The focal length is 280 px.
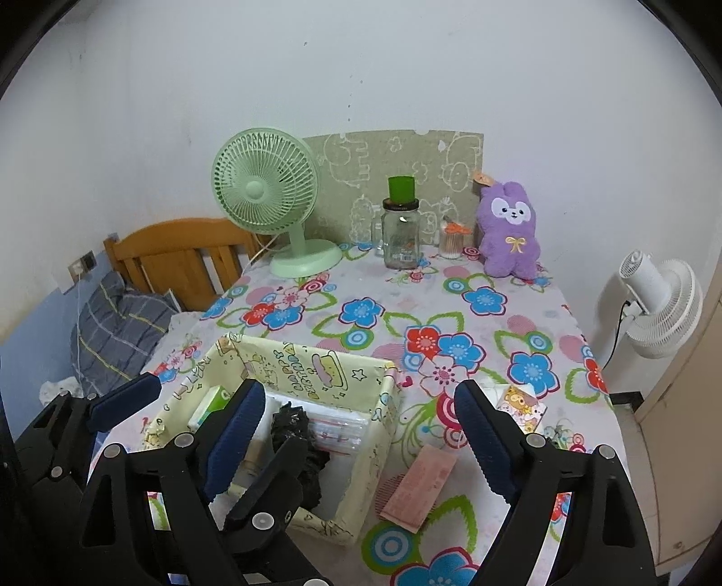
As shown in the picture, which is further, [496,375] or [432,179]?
[432,179]

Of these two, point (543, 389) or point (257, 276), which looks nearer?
point (543, 389)

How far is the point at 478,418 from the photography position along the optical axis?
8.8 centimetres

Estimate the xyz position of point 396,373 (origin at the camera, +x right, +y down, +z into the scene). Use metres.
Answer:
(0.033, 0.056, 0.233)

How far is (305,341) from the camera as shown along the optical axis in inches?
16.50

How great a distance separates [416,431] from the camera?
0.916 feet

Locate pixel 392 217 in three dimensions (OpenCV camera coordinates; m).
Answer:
(0.064, -0.176, 0.511)

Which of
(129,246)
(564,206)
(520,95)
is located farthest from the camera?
(129,246)

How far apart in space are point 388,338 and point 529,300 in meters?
0.28

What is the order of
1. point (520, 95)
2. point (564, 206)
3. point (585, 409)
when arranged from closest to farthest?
point (585, 409) < point (520, 95) < point (564, 206)

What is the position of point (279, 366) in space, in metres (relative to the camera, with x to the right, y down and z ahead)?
(-0.084, 0.061, 0.283)

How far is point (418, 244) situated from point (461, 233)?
3.64 inches

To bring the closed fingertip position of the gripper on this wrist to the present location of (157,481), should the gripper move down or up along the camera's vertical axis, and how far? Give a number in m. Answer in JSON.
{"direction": "down", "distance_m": 0.017}

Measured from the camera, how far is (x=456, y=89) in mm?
430

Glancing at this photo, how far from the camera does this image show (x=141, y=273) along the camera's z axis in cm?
94.9

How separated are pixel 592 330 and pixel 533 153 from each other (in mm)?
597

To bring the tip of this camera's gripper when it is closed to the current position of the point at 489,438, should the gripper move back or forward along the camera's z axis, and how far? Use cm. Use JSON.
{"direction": "back", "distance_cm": 5.1}

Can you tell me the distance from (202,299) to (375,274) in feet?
2.38

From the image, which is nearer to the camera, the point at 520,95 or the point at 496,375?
the point at 496,375

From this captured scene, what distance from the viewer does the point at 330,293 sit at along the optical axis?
1.715 feet

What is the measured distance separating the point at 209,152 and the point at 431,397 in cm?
81.4

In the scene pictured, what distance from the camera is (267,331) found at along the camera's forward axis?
447 mm

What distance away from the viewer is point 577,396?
0.883ft

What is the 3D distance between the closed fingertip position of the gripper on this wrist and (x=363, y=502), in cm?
11.3

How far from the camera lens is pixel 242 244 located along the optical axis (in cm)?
77.3

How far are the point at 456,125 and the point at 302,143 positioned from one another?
343 mm

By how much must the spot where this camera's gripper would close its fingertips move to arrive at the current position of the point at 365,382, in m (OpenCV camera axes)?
(0.005, 0.033, 0.126)
